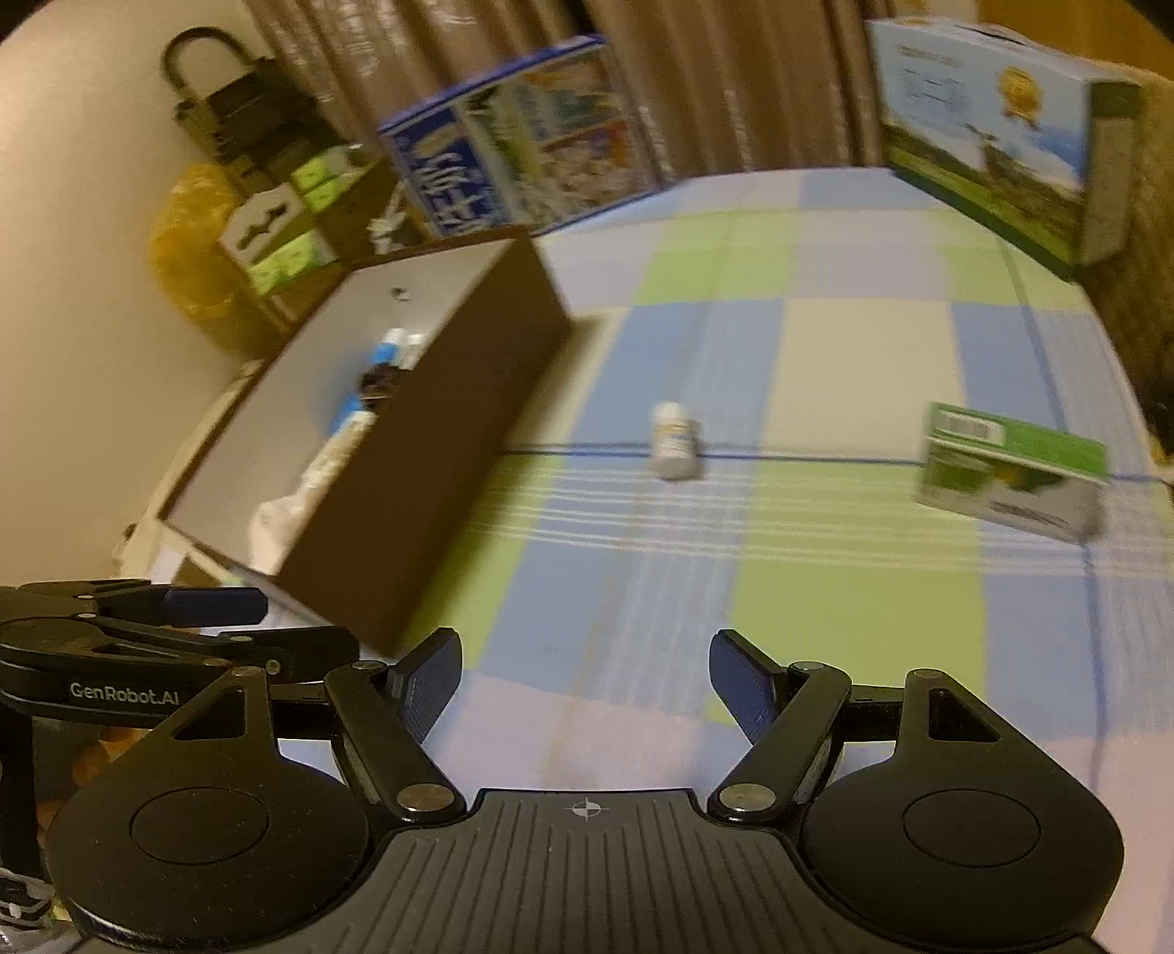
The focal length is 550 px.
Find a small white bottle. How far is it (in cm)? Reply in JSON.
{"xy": [674, 439], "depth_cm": 35.0}
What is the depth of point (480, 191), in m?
0.57
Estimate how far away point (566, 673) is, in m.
0.31
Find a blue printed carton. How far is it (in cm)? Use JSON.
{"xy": [513, 147], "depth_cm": 53.4}
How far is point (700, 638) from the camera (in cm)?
29.1
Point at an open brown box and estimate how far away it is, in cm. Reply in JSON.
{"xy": [469, 410], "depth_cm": 38.8}
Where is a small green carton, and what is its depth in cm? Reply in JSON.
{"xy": [1015, 470], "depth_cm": 22.4}
